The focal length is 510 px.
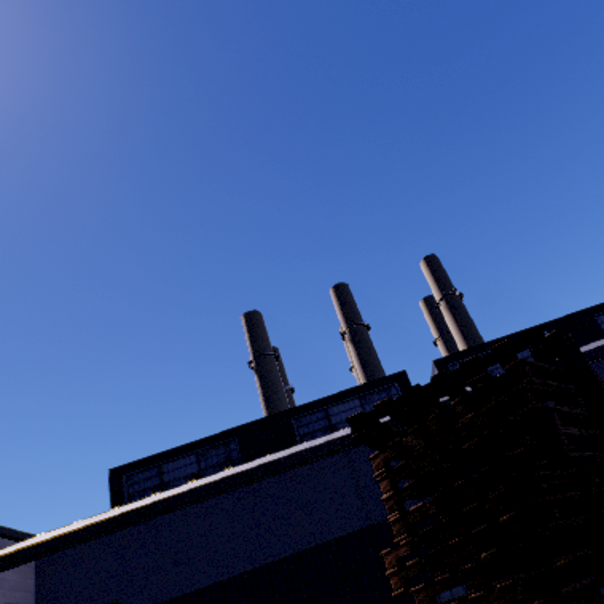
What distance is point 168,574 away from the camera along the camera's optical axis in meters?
13.1

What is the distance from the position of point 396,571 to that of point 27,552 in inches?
235

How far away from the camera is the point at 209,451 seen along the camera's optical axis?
59.6 ft

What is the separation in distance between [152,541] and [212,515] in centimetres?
164

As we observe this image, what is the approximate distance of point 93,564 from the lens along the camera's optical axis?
13633 millimetres

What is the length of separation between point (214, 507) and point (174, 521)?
3.56 feet

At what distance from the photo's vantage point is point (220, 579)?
12725 millimetres

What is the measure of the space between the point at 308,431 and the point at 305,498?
446 centimetres

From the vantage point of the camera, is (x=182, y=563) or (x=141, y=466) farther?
(x=141, y=466)

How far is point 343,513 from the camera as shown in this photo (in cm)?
1298

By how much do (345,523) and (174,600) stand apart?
180 inches

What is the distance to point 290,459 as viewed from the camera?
7856 mm

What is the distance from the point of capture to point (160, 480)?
58.8 ft

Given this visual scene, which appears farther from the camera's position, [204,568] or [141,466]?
[141,466]

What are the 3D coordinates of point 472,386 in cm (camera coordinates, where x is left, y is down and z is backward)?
(-150, 76, -422)

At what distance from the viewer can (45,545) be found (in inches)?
311

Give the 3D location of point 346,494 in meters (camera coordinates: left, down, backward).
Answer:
(-1.25, 5.26, -13.25)

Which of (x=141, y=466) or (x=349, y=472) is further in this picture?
(x=141, y=466)

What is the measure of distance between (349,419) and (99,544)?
39.8 ft

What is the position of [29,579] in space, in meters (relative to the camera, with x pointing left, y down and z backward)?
(6.75, 7.12, -13.54)

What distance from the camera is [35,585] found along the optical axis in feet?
44.8
